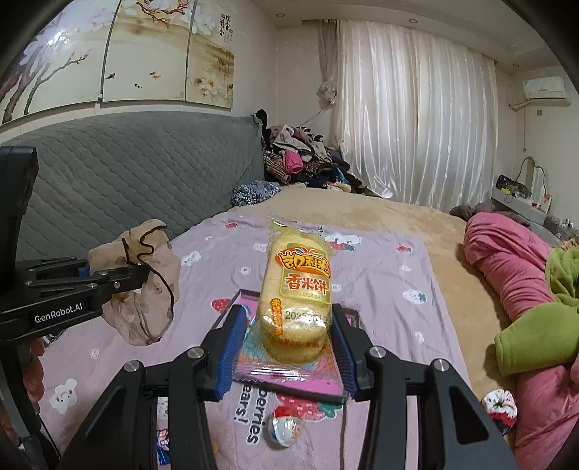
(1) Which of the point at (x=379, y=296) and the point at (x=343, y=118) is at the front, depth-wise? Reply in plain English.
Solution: The point at (x=379, y=296), it seems.
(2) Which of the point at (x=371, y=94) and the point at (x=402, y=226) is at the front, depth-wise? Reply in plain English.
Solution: The point at (x=402, y=226), it seems.
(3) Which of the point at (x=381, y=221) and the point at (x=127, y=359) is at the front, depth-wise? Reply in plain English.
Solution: The point at (x=127, y=359), it seems.
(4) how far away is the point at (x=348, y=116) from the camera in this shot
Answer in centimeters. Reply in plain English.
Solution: Approximately 211.1 cm.
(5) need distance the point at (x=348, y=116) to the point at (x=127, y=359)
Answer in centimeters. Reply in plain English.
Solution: Approximately 271.7 cm.
